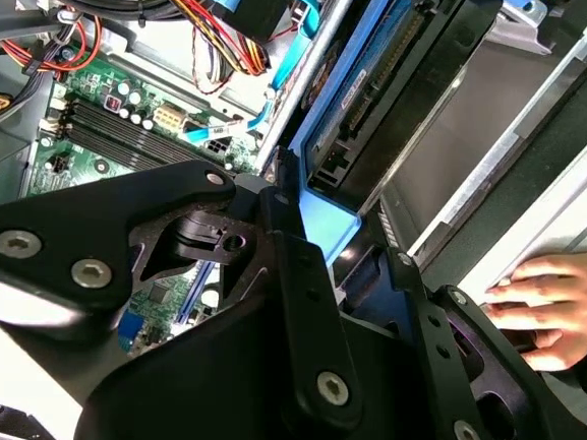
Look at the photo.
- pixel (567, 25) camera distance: 13.5 centimetres
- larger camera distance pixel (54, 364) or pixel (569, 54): pixel (569, 54)
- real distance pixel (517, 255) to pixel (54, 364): 41.3 centimetres
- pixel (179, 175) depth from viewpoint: 10.1 centimetres
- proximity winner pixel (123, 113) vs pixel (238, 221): pixel (238, 221)
